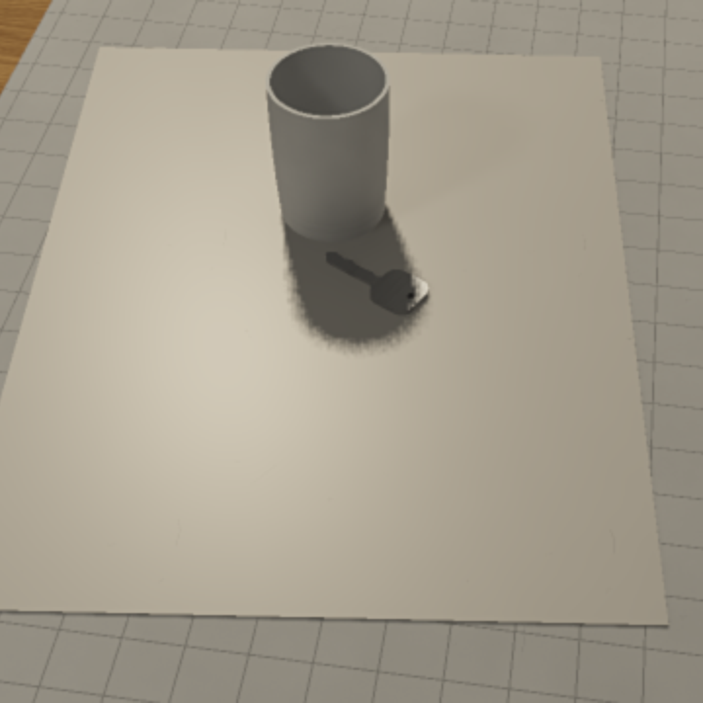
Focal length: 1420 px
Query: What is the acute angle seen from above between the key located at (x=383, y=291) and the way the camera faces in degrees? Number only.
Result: 51
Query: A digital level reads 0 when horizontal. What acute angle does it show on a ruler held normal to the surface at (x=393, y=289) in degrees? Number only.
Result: 90
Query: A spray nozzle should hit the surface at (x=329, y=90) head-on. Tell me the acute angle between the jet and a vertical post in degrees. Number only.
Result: 89
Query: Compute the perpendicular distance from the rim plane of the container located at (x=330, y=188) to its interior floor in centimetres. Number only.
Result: 7
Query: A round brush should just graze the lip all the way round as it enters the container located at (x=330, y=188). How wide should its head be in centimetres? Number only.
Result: 5
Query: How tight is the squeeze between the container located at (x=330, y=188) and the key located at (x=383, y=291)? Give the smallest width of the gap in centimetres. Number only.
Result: 1
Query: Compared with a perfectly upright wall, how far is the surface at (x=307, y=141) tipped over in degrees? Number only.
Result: 1
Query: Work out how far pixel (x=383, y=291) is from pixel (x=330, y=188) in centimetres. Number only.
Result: 6
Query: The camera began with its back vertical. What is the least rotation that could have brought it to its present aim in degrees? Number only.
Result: 48
